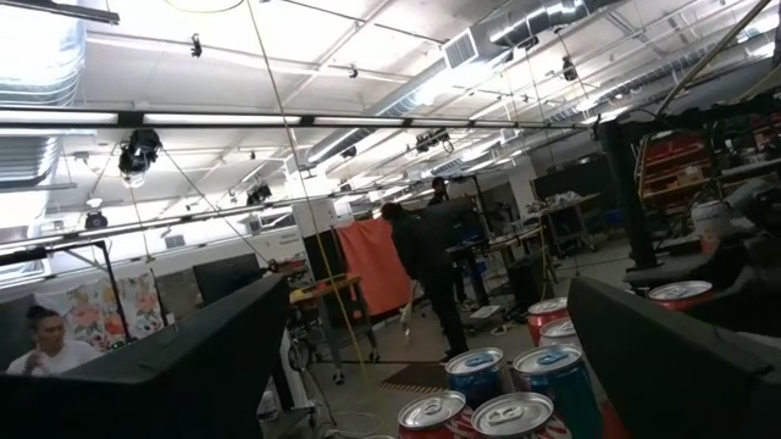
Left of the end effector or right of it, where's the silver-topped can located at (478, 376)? right
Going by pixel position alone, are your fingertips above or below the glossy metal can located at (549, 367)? above
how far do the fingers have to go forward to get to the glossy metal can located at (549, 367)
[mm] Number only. 136
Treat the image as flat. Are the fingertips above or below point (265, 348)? above
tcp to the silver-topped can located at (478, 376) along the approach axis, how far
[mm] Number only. 160
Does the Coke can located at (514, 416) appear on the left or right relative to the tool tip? right
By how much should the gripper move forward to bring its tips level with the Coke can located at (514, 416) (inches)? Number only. 3.8
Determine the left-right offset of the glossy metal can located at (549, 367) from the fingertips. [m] right: 0.102
